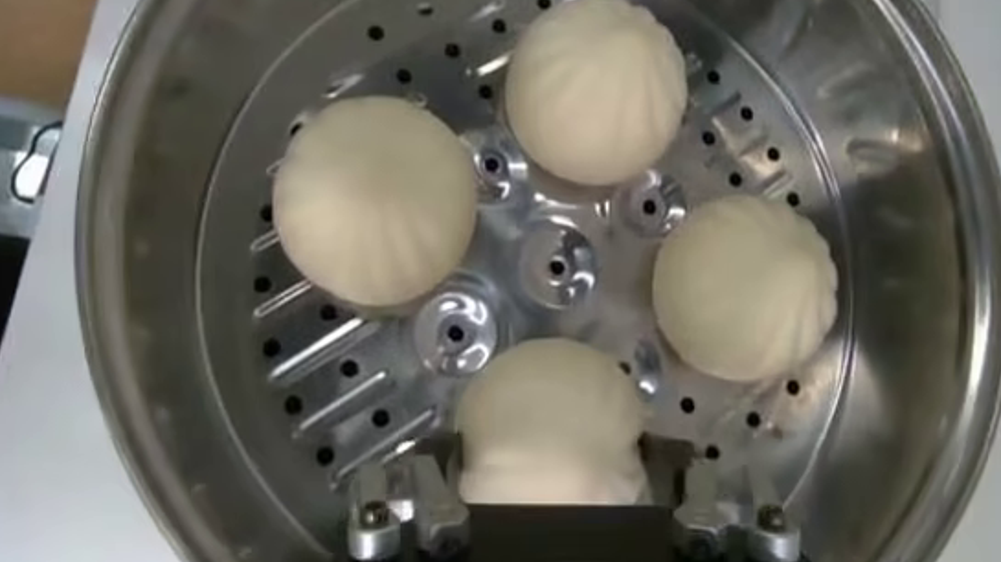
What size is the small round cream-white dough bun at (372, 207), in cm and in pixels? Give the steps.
True size ~ 7.1 cm
Opposite edges: (330, 291), (422, 109)
Size in the image = sqrt((422 - 330)**2 + (291 - 109)**2) = 204 px
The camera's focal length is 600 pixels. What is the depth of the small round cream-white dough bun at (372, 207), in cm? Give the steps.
Distance from the camera = focal length * true size / size in the image = 600 * 7.1 / 204 = 20.9 cm
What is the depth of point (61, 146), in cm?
36.3
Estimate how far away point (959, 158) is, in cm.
21.0
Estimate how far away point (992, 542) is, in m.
0.416
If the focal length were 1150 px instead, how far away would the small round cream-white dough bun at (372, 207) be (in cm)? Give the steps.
Distance from the camera = focal length * true size / size in the image = 1150 * 7.1 / 204 = 40.0 cm
